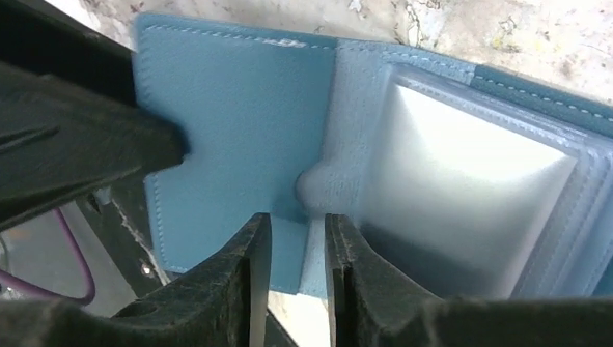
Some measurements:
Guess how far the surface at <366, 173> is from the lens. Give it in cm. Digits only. 14.4
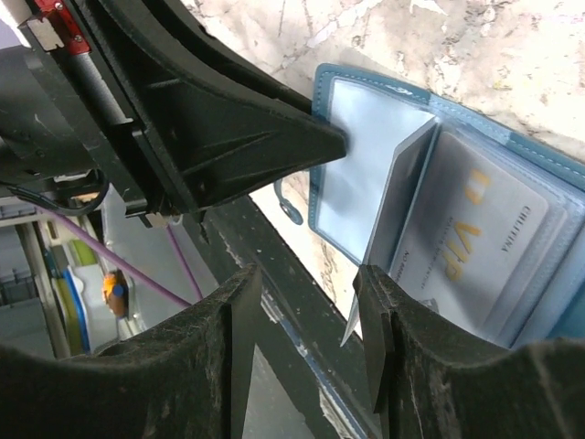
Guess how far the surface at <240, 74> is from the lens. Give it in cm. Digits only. 18.8
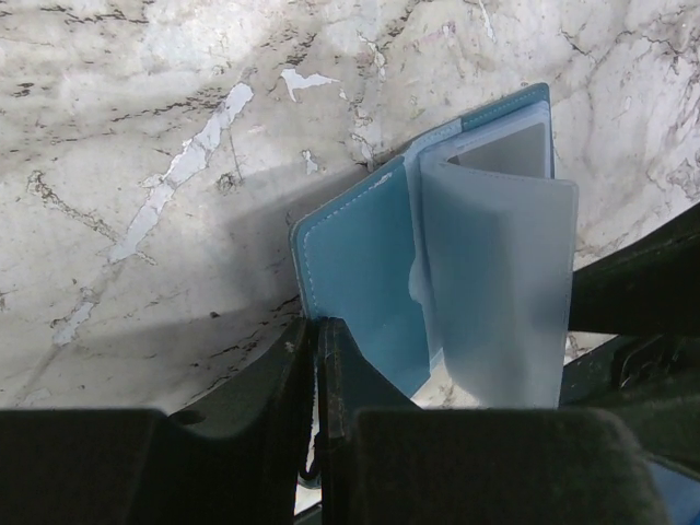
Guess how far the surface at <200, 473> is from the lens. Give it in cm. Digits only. 4.4
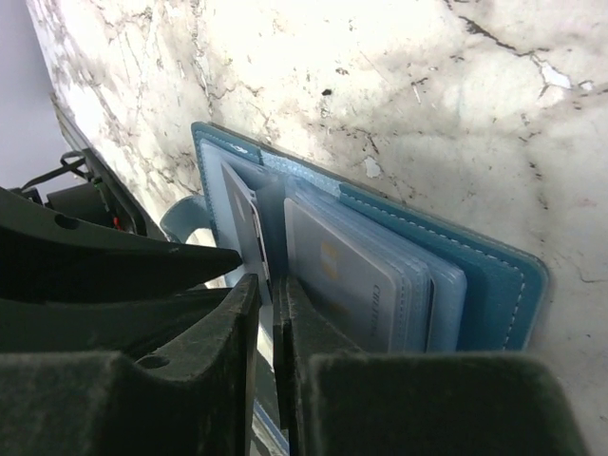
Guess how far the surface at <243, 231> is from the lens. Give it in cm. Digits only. 17.3
